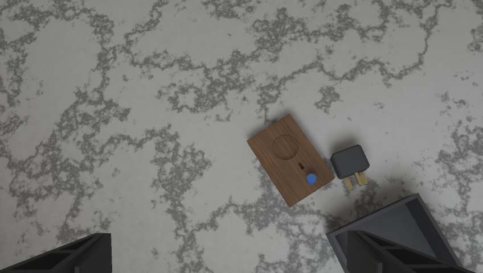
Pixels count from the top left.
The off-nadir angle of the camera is 17 degrees.
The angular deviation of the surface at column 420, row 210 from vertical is 0 degrees.
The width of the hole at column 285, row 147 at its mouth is 1.5 inches.
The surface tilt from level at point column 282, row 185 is 0 degrees.
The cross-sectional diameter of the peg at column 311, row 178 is 0.5 inches.
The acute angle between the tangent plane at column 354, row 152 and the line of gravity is 90 degrees.
